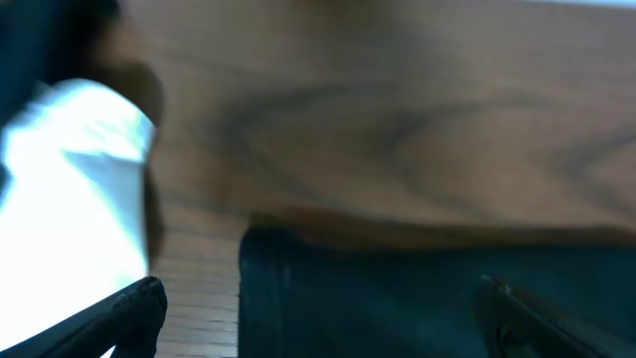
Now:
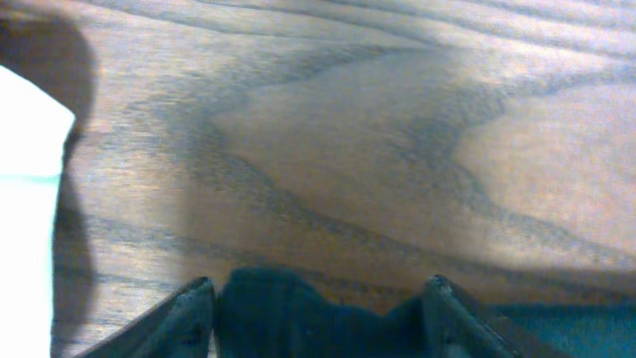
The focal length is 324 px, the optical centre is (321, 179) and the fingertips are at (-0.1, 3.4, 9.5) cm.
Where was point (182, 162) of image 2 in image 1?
[217, 156]
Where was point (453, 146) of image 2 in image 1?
[394, 147]
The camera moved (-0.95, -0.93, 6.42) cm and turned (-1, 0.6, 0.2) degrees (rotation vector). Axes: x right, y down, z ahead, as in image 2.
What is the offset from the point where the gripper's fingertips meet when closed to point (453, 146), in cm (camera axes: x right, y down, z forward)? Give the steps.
Match in image 1: (394, 147)
Lens distortion: small
With the camera's turn undone = (394, 147) rotated by (1, -0.6, -0.2) degrees = (390, 141)
Shift in x = 390 - 453 = -63 px
Pixels from centre = 390 - 321 = 69 px
Depth = (focal length * move right - pixels from centre * move ahead) / shift = (324 * (-0.95) - 69 * 6.42) / (-63) = (-307.8 - 442.98) / (-63) = -750.78 / (-63) = 11.9 cm
Right of the camera = (x - centre x) * depth / focal length = (453 - 321) * 11.9 / 324 = 4.8 cm
Down from the camera = (y - centre y) * depth / focal length = (146 - 179) * 11.9 / 324 = -1.2 cm
From the fingertips = (right, down, depth) - fingertips = (4.8, -1.2, 11.9) - (-0.1, 3.4, 9.5) = (4.9, -4.6, 2.4) cm
Is that point where the fingertips would close? no
